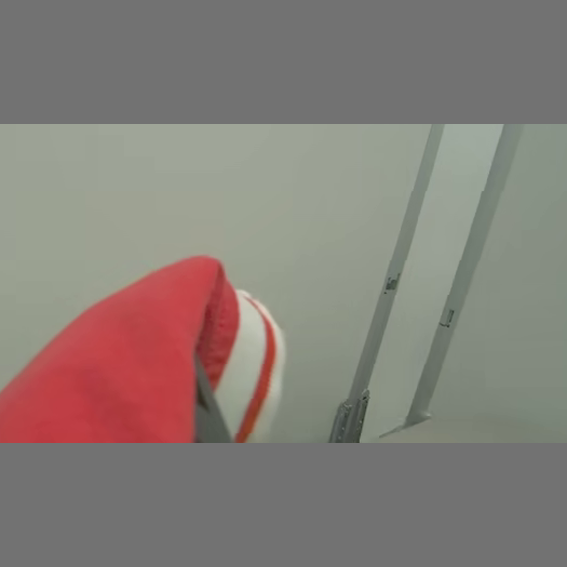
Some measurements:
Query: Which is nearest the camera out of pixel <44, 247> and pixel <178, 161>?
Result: pixel <44, 247>
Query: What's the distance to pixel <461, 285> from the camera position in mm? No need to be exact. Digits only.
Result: 1015
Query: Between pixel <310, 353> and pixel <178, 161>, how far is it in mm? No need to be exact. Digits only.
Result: 477
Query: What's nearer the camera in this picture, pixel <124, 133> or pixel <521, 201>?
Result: pixel <124, 133>
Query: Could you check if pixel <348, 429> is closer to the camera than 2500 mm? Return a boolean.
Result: True
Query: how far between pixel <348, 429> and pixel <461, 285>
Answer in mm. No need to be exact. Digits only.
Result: 337
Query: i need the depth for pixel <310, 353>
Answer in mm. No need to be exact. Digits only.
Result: 975
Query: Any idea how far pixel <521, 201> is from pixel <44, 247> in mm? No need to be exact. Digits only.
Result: 759
